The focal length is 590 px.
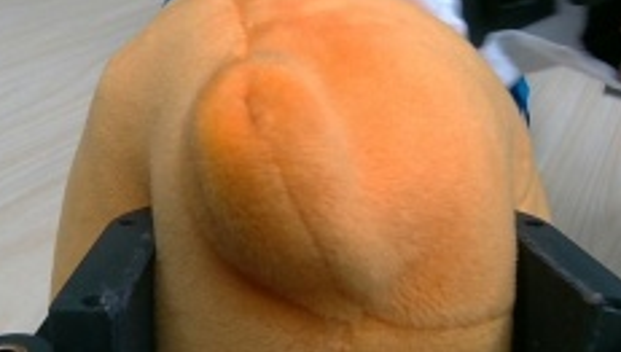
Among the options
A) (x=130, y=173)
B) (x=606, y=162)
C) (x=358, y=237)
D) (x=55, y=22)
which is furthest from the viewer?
(x=55, y=22)

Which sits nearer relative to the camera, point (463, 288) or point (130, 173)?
point (463, 288)

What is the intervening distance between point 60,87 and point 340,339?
1.012ft

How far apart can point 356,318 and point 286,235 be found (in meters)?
0.014

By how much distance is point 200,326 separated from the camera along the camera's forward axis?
0.253 feet

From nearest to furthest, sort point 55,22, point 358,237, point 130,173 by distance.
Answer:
point 358,237, point 130,173, point 55,22

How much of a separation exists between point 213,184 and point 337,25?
0.100 ft

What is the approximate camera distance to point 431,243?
75mm

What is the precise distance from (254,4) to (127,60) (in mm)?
27

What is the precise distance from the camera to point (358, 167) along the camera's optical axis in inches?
2.88

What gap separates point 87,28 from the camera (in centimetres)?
41.1

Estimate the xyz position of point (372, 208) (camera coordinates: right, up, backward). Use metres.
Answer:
(0.007, -0.004, -0.072)

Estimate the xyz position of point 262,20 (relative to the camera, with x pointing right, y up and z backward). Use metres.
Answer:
(-0.007, 0.023, -0.088)

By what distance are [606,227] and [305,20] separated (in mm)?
249

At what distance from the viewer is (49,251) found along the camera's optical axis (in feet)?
0.724

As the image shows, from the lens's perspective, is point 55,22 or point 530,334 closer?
point 530,334

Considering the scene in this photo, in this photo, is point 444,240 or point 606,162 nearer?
point 444,240

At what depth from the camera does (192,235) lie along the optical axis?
0.078m

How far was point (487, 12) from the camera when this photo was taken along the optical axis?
0.153 m

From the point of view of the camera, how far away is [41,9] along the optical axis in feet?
1.411

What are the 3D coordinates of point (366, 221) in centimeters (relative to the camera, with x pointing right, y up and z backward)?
(0.7, -0.6, -7.2)

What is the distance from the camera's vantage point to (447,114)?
0.262 ft

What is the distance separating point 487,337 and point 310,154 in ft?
0.117
